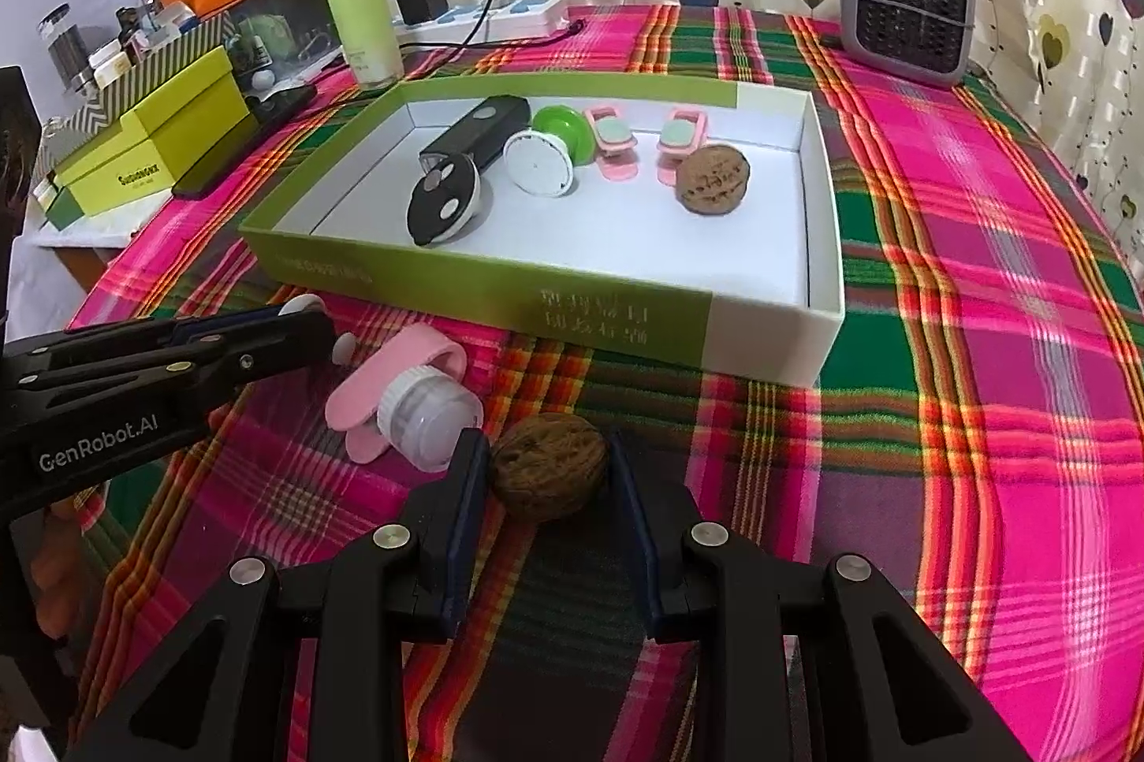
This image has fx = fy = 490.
Input: If someone viewed this photo upside down, would the round black-and-white disc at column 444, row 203 look higher than the walnut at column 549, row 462 to them?
Output: no
Input: Should the photographer's focus distance for the walnut be set farther or nearer compared with that for the round black-and-white disc?
Output: nearer
Input: If a robot cleared objects in order of distance from the camera, farthest first, would the round black-and-white disc be cleared before the walnut?
Output: yes
